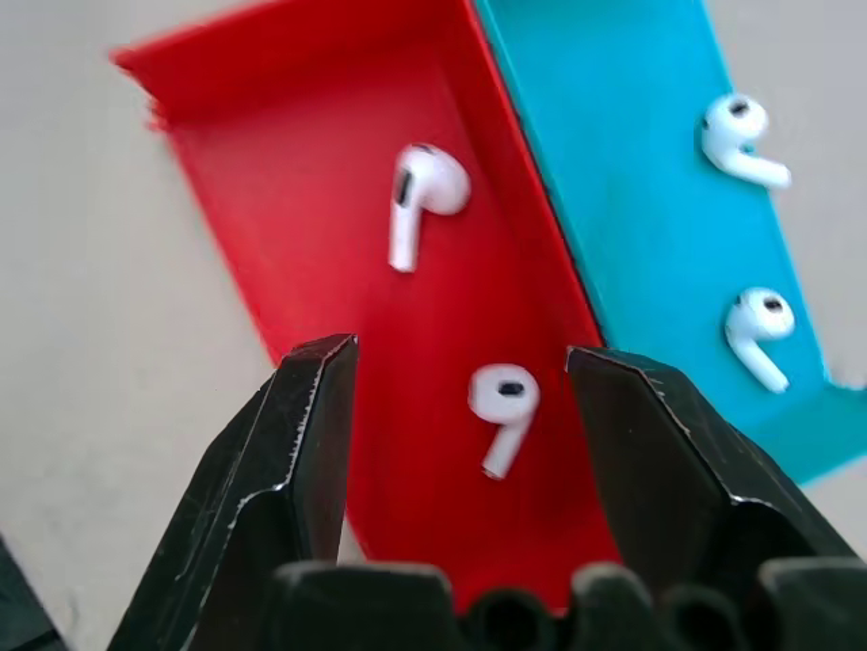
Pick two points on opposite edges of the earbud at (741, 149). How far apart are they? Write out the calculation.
True size: about 2.4 cm
Endpoints: (722, 98), (754, 182)
Size in the image = sqrt((754 - 722)^2 + (182 - 98)^2) = 90 px
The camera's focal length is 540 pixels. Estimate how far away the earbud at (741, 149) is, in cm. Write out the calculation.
Distance from the camera = focal length * true size / size in the image = 540 * 2.4 / 90 = 14.4 cm
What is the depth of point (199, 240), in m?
0.127
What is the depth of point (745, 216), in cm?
15.0
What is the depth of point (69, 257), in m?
0.123
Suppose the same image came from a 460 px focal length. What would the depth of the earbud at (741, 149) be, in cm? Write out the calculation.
Distance from the camera = focal length * true size / size in the image = 460 * 2.4 / 90 = 12.3 cm
